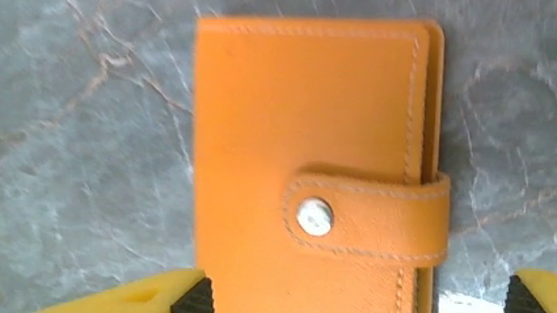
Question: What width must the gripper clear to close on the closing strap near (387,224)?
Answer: 2.1 centimeters.

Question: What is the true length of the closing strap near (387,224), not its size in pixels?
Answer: 4.4 centimeters.

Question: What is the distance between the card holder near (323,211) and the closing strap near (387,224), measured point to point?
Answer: 1.7 centimeters.

